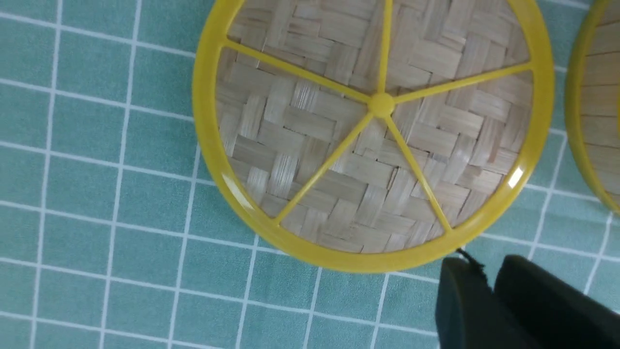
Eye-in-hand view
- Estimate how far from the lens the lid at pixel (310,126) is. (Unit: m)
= 0.260
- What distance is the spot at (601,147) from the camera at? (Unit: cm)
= 26.0
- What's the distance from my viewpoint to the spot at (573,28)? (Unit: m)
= 0.278
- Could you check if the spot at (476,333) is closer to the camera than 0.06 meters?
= no
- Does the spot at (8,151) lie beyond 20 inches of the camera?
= no
